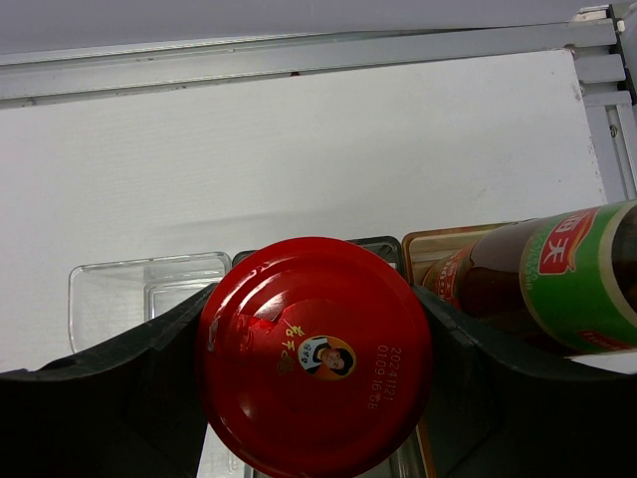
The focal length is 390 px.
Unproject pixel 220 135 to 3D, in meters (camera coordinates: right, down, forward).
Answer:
(-0.064, -0.069, 0.267)

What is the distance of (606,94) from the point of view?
28.3 centimetres

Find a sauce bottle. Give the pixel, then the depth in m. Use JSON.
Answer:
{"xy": [557, 279], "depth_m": 0.100}

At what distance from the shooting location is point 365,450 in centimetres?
9.4

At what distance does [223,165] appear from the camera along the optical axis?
0.262 meters

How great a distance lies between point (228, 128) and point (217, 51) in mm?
72

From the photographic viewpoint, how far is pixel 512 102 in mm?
264

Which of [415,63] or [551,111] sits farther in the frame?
[415,63]

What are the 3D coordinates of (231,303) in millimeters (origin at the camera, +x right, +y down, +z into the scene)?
(-22, 17, 102)

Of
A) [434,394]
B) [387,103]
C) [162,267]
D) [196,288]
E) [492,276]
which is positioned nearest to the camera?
[434,394]

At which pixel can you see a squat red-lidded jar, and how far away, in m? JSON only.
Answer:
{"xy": [314, 349], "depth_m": 0.099}

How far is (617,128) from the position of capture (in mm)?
281

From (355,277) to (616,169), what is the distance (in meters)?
0.270

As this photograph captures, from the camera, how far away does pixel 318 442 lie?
0.312 feet

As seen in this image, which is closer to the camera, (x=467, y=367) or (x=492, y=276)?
(x=467, y=367)

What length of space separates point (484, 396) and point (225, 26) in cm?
29.1

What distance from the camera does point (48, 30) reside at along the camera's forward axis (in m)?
0.270

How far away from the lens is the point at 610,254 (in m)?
0.086

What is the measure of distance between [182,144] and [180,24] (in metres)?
0.088
